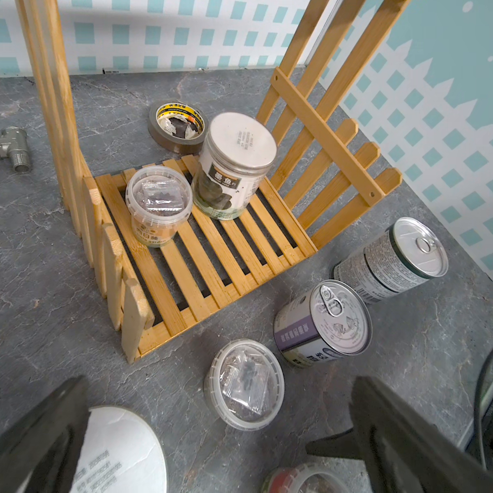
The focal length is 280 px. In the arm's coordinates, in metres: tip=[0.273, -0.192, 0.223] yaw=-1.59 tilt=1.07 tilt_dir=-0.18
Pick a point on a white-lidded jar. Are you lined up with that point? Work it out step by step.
White-lidded jar: at (239, 148)
Spot straight below the gripper: (154, 418)
Gap right in the picture ≈ 0.051 m
Gap up in the picture ≈ 0.235 m
Picture right, in the arm's axes = (cos(yaw), sin(yaw)) = (cos(-1.59), sin(-1.59)) = (-0.019, -1.000)
Picture up, in the arm's axes = (-sin(yaw), cos(yaw)) = (1.000, -0.019)
Move = gap right × picture right + gap up × picture up = 0.051 × (-0.019, -1.000) + 0.235 × (1.000, -0.019) = (0.234, -0.055) m
Goal = tip + move = (0.273, -0.192) + (0.234, -0.055) = (0.507, -0.247) m
Length of the move = √(0.234² + (-0.055)²) = 0.240 m
Lined up (within 0.02 m)? 0.240 ≥ 0.02, so no
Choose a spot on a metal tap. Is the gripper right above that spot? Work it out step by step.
Metal tap: at (6, 146)
Spot straight below the gripper: (154, 418)
Gap right in the picture ≈ -0.209 m
Gap up in the picture ≈ 0.257 m
Picture right, in the arm's axes = (cos(yaw), sin(yaw)) = (cos(-1.59), sin(-1.59)) = (-0.019, -1.000)
Picture up, in the arm's axes = (-sin(yaw), cos(yaw)) = (1.000, -0.019)
Move = gap right × picture right + gap up × picture up = -0.209 × (-0.019, -1.000) + 0.257 × (1.000, -0.019) = (0.261, 0.204) m
Goal = tip + move = (0.273, -0.192) + (0.261, 0.204) = (0.534, 0.012) m
Length of the move = √(0.261² + 0.204²) = 0.331 m
Lined up (within 0.02 m)? 0.331 ≥ 0.02, so no
